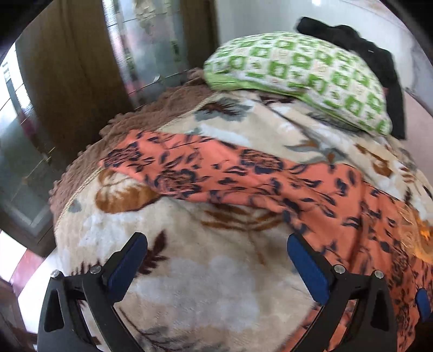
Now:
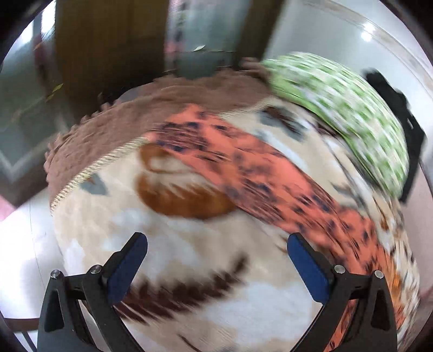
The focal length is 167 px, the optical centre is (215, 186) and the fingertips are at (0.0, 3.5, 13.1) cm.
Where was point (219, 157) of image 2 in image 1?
[146, 161]
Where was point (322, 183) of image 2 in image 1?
[268, 149]
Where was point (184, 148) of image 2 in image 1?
[121, 163]
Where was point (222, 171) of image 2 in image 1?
[147, 170]
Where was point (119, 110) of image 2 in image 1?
[87, 153]
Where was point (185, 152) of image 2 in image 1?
[121, 166]
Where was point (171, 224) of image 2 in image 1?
[113, 218]
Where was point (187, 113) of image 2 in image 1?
[128, 138]
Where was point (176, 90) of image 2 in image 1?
[123, 124]
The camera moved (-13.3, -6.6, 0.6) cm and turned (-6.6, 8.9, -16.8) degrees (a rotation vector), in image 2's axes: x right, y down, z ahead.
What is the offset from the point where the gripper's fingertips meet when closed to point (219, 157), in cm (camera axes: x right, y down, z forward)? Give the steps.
Same point in image 1: (146, 161)
Lens distortion: small
Corrected for the turn = (146, 161) rotated by (6.6, -8.9, 16.8) degrees = (125, 113)
Shift in x = 125 - 219 = -94 px
Pixels from centre = 125 - 215 = -90 px
Depth = (focal length · move right - pixels from centre · move ahead) / shift = (167 · (-13.3) - (-90) · 0.6) / (-94) = (-2221.1 - (-54)) / (-94) = -2167.1 / (-94) = 23.1 cm
Right of the camera = (x - centre x) · depth / focal length = (219 - 215) · 23.1 / 167 = 0.6 cm
Down from the camera = (y - centre y) · depth / focal length = (157 - 186) · 23.1 / 167 = -4.0 cm
Offset = (right, down, depth) - fingertips = (0.6, -4.0, 23.1) - (0.0, 3.5, 13.1) = (0.6, -7.5, 10.0) cm
Would the fingertips close on that exact spot? no
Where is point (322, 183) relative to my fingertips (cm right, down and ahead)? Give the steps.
Same point in image 1: (268, 149)
Lens distortion: too large to triangulate
Estimated depth ≈ 26.9 cm
Right of the camera ≈ 20.3 cm
Down from the camera ≈ -0.5 cm
Offset = (right, down, depth) - fingertips = (20.3, -0.5, 26.9) - (0.0, 3.5, 13.1) = (20.3, -4.0, 13.8) cm
Would the fingertips close on that exact spot? no
